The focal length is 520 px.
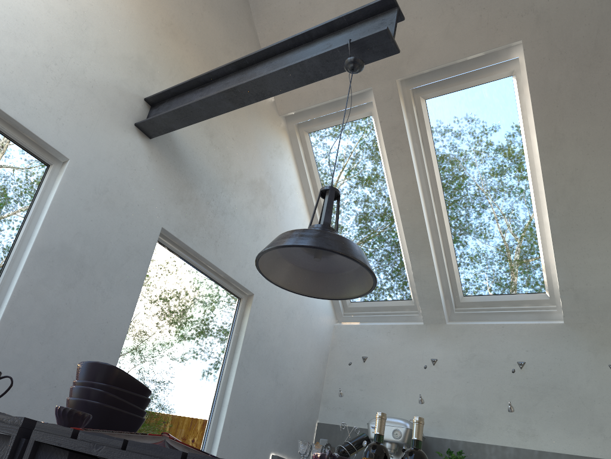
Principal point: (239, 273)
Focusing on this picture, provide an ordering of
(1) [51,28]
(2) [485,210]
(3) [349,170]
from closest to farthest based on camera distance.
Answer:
(1) [51,28], (2) [485,210], (3) [349,170]

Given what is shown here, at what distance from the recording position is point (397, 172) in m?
3.90

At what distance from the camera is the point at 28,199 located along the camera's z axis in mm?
2623

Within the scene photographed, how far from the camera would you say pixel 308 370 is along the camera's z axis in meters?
4.34

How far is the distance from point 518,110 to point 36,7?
9.82 feet

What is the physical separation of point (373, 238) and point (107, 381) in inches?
133

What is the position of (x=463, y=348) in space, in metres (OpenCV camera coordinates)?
(1.68, 0.56, 3.95)

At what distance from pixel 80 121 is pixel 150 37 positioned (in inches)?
33.2

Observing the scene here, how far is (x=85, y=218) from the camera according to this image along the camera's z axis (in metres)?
2.77

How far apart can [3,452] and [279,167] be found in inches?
143

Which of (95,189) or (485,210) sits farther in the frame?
(485,210)

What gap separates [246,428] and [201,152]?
1927 mm

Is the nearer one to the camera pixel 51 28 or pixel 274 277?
pixel 274 277

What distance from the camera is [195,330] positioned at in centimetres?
345

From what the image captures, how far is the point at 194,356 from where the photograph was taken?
3.43 metres

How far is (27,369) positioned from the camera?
2451 mm

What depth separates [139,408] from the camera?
4.79 ft

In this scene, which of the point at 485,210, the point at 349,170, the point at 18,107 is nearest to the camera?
the point at 18,107

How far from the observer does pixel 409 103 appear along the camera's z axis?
3755 millimetres

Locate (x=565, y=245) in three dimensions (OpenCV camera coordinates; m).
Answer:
(2.14, -0.19, 3.43)

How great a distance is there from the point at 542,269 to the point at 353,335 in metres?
1.55

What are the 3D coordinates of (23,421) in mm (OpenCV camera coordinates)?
(-363, 243, 866)
